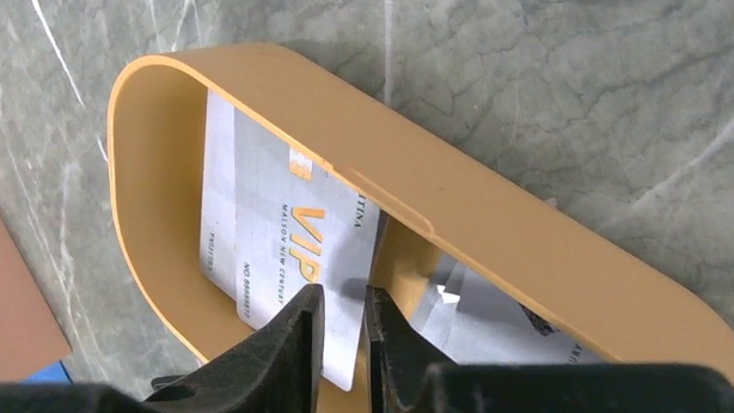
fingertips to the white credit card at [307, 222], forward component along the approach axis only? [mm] Around 17 mm forward.
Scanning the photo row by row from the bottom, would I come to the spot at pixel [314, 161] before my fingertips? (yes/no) No.
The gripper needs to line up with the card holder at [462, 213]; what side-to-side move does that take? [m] Probably 0.026 m to the right.
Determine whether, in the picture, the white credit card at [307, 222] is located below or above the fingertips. In the picture, the white credit card at [307, 222] is above the fingertips.
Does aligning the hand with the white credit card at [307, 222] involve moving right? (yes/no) No.
